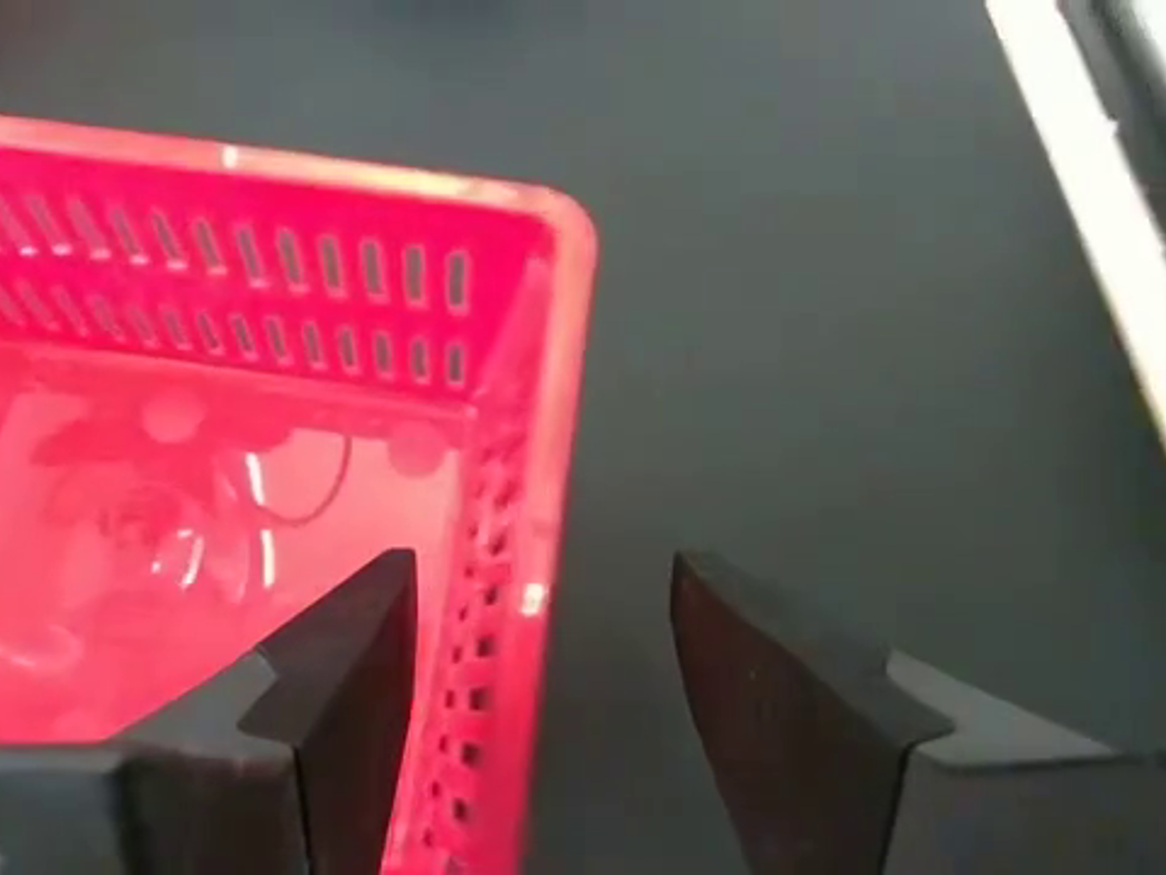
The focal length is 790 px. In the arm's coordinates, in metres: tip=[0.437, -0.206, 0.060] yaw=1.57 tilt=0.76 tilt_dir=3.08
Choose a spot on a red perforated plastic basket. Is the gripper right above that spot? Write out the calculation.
Red perforated plastic basket: pixel (120, 373)
Spot straight below the gripper: (548, 582)
Offset right in the picture ≈ -0.082 m
Offset up in the picture ≈ 0.054 m
Picture right, in the arm's axes = (cos(yaw), sin(yaw)) = (cos(1.57), sin(1.57)) = (0.001, 1.000)
Picture up, in the arm's axes = (-sin(yaw), cos(yaw)) = (-1.000, 0.001)
Move = offset right · picture right + offset up · picture up = -0.082 · (0.001, 1.000) + 0.054 · (-1.000, 0.001) = (-0.054, -0.082) m
Target = tip + move = (0.437, -0.206) + (-0.054, -0.082) = (0.383, -0.288) m
Distance to move = √((-0.054)² + (-0.082)²) = 0.098 m
Lined up (within 0.02 m)? 0.098 ≥ 0.02, so no
